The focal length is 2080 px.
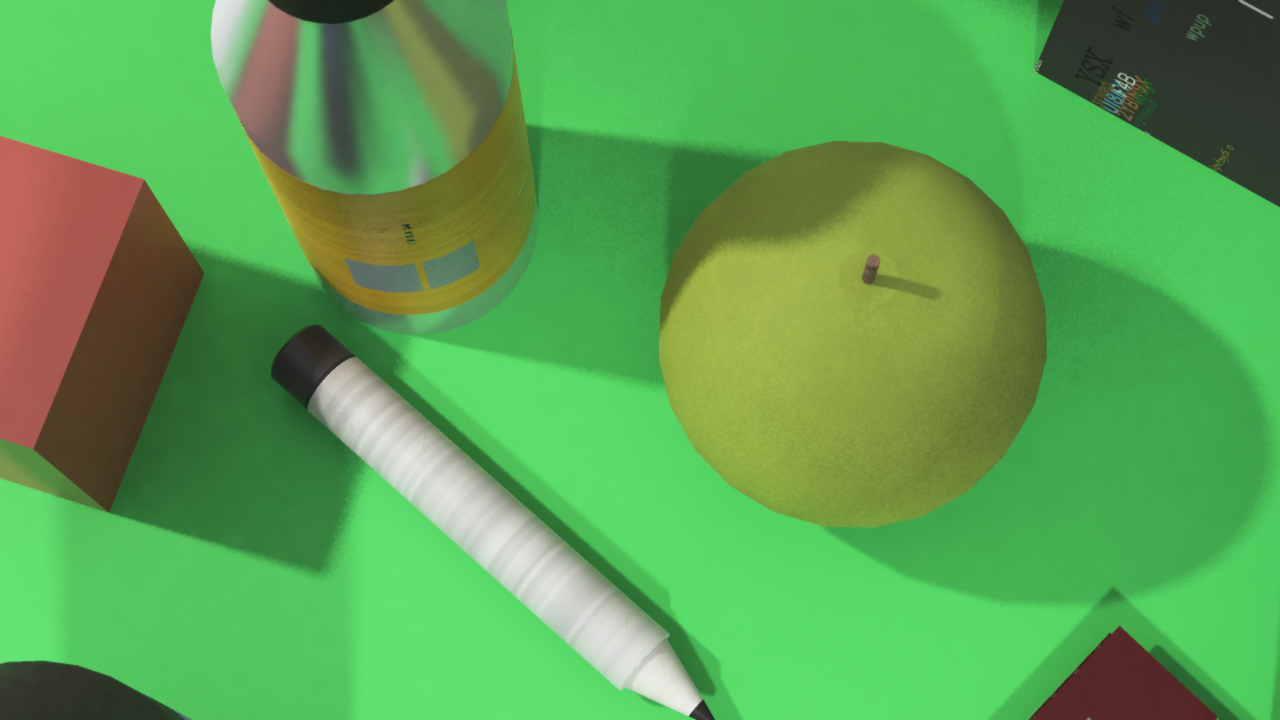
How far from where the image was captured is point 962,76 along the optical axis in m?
0.487

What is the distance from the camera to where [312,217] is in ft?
1.333

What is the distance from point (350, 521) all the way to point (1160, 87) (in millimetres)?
203

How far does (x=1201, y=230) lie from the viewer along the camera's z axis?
1.561 ft

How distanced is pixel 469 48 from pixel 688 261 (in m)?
0.073

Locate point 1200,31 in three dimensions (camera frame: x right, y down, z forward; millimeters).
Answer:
(116, -68, 431)

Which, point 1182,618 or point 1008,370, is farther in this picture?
point 1182,618

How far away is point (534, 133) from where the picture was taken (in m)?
0.484

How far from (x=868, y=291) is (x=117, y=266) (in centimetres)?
15.0

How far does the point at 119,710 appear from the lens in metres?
0.300

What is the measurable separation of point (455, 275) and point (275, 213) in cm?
6.3

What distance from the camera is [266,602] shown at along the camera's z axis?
45.3cm

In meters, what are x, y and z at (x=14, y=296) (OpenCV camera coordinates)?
(-0.124, -0.013, 0.411)

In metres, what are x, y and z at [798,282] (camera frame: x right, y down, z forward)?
(0.030, -0.015, 0.397)

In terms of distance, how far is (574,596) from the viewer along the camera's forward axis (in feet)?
1.434

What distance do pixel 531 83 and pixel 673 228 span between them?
0.161 ft

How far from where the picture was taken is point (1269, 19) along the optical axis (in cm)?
41.3

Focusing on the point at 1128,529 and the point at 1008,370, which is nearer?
the point at 1008,370

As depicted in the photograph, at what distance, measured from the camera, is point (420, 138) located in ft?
1.213

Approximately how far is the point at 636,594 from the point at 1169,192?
0.505 feet

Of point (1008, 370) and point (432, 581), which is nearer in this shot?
point (1008, 370)
